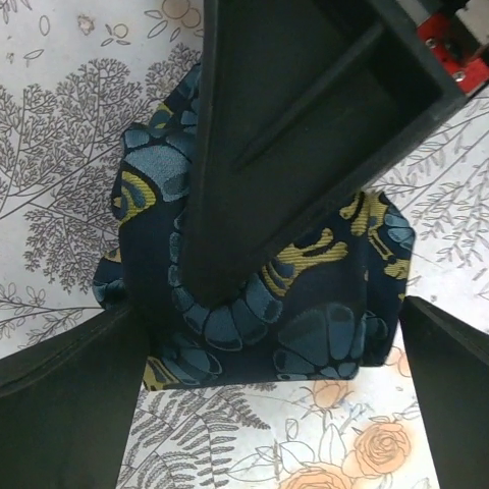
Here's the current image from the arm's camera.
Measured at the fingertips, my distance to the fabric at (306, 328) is 1.2 inches.
